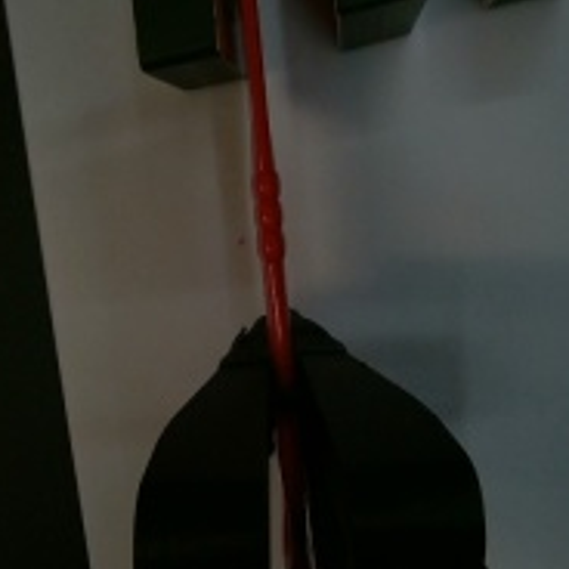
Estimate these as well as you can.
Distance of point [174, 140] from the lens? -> 5.8 in
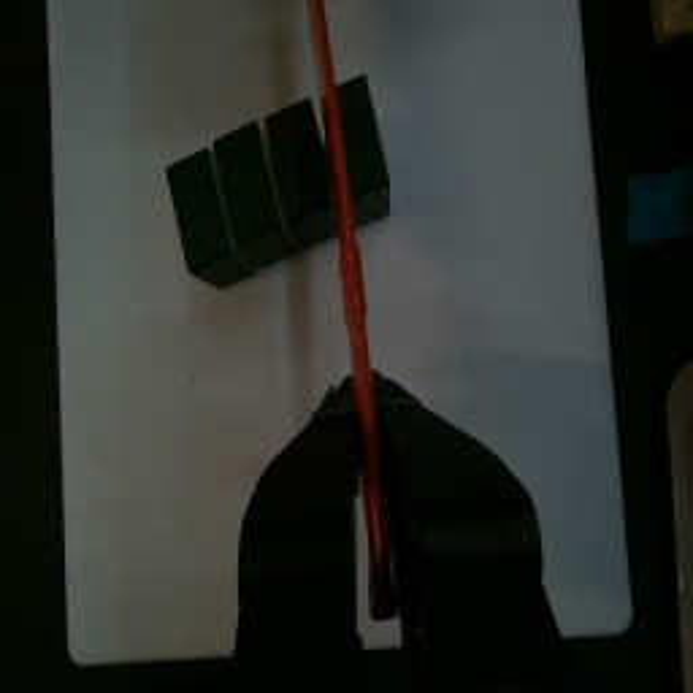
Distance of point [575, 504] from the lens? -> 7.7 in
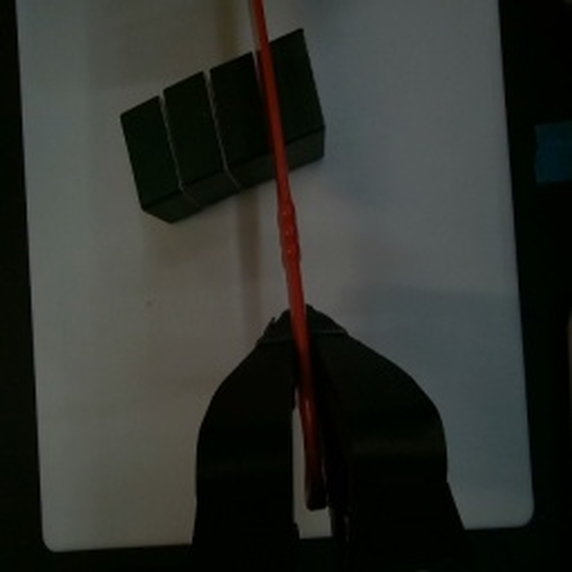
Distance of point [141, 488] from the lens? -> 7.7 in
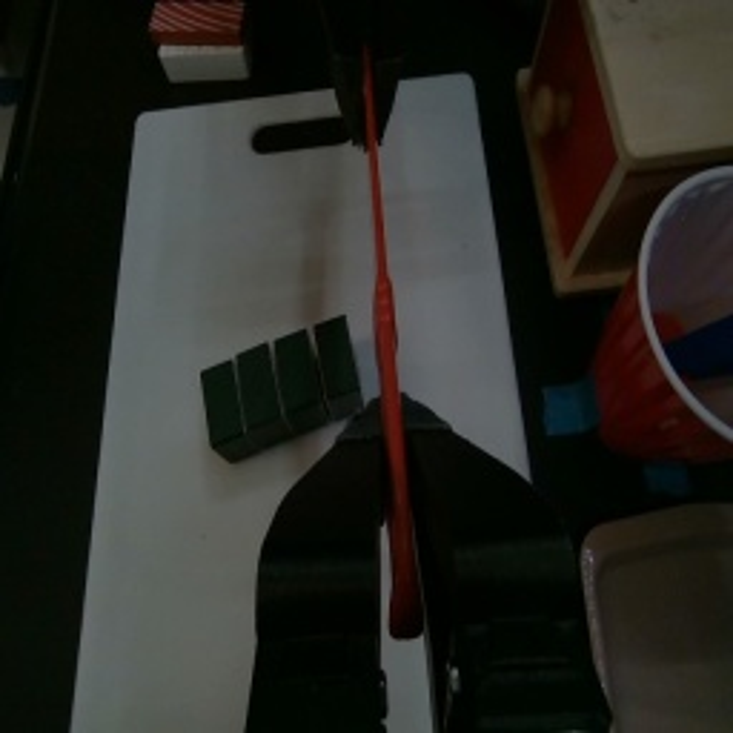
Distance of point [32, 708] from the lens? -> 9.4 in
